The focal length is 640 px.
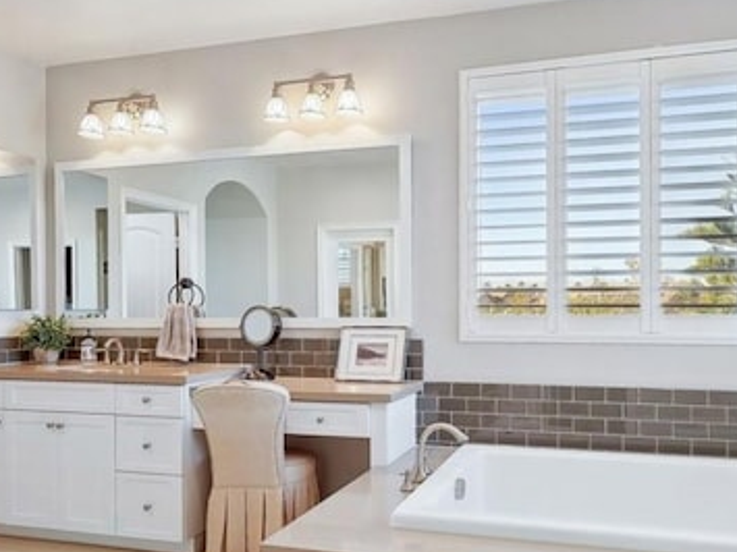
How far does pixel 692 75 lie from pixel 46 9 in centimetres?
308

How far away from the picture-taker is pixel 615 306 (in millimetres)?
2866

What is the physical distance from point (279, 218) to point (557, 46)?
1656 mm

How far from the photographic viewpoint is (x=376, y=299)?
3302mm

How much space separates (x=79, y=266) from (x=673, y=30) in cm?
347

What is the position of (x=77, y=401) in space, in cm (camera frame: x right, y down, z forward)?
(-142, 63, 330)

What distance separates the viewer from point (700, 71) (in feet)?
9.13

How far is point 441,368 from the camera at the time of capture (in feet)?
10.4

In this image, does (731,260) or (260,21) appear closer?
(731,260)

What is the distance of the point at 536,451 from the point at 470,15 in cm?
213

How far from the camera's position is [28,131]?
4.09m

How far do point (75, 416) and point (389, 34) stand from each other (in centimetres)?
248

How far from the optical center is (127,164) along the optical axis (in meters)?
3.93

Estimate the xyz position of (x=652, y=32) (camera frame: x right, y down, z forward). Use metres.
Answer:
(1.31, -1.11, 2.90)

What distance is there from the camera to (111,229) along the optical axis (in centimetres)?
399

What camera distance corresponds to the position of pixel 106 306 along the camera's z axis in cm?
397

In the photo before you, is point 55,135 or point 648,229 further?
point 55,135

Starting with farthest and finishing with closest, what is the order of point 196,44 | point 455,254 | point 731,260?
point 196,44, point 455,254, point 731,260

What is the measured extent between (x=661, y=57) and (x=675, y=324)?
47.7 inches

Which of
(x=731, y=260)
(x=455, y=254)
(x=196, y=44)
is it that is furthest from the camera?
(x=196, y=44)

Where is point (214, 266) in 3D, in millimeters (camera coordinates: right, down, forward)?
(-836, -39, 3700)

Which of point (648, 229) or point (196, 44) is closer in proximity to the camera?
point (648, 229)

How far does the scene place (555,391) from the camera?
2.93 m
